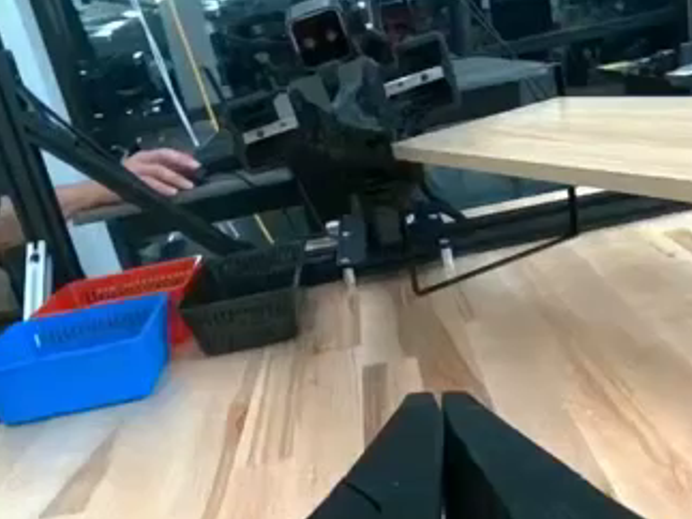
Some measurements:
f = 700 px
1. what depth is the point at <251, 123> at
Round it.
58 cm or so.
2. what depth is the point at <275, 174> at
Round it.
116 cm or so.
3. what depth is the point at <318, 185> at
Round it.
115 cm or so.
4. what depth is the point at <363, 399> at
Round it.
50 cm or so.
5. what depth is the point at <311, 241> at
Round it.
89 cm or so.
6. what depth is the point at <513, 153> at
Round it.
48 cm or so.
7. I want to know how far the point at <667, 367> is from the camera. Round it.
I'd say 45 cm.
